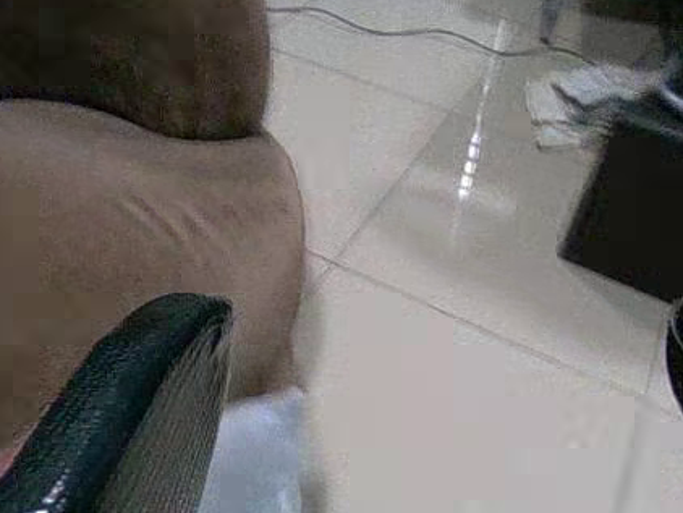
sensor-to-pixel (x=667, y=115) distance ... 91.2 centimetres
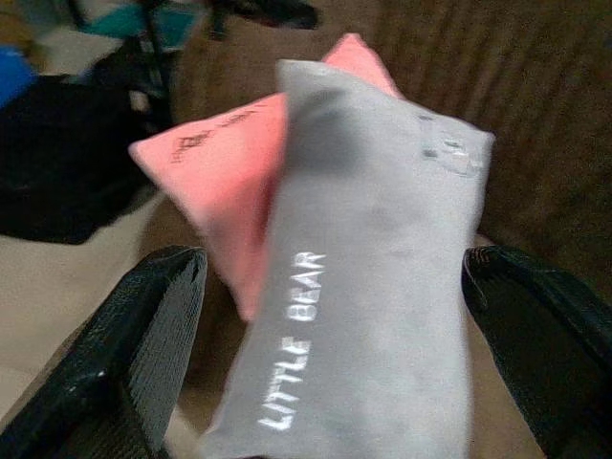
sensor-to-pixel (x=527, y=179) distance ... 52.2 centimetres
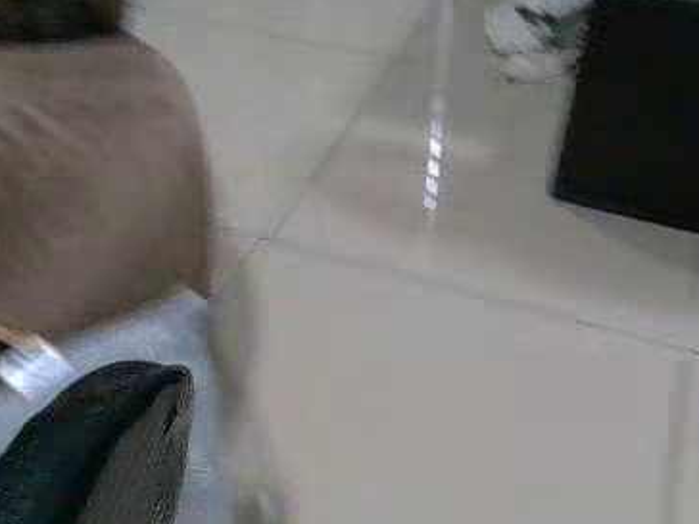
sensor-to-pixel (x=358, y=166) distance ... 115.0 centimetres
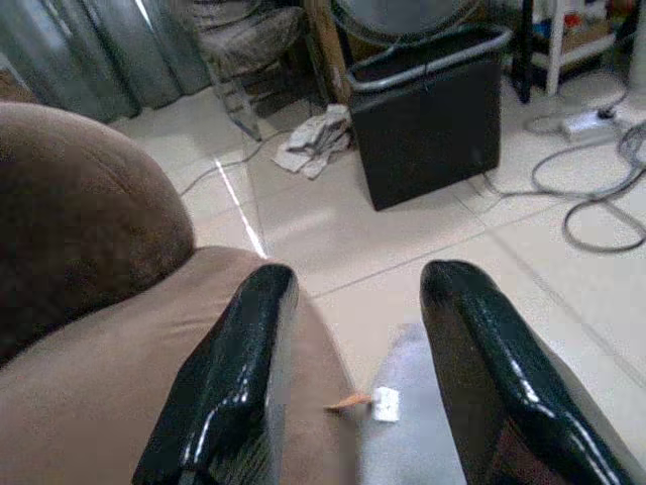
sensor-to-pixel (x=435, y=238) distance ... 100.1 centimetres
